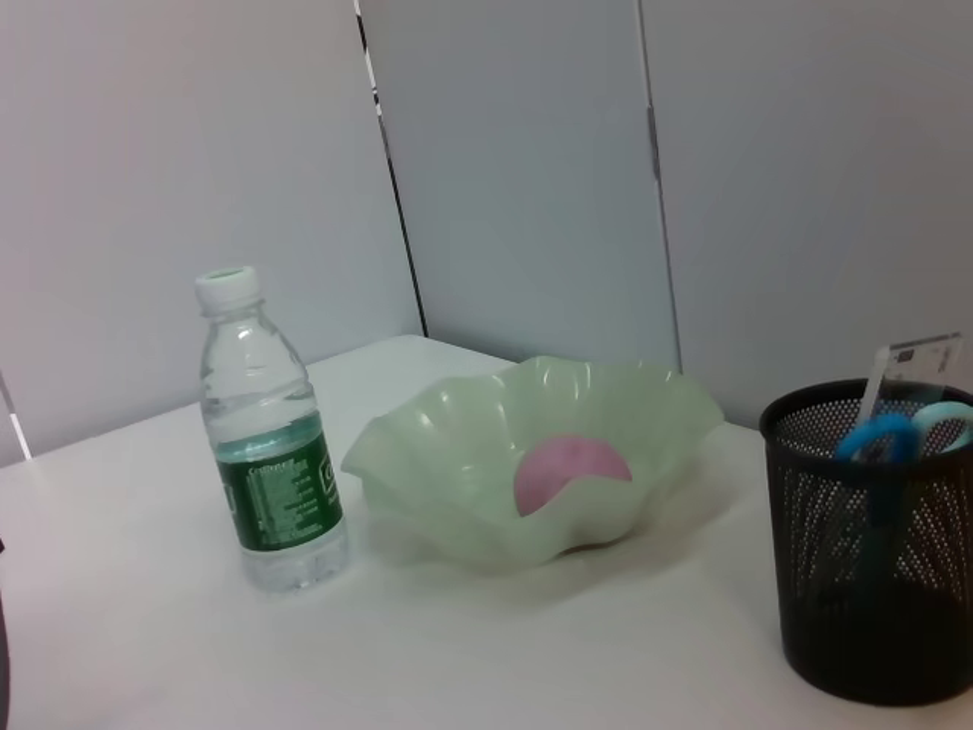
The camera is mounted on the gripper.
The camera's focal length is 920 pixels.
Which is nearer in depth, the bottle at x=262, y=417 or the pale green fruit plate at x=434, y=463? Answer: The bottle
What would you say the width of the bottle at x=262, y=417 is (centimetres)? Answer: 5.7 centimeters
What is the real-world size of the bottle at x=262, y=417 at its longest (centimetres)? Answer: 17.7 centimeters
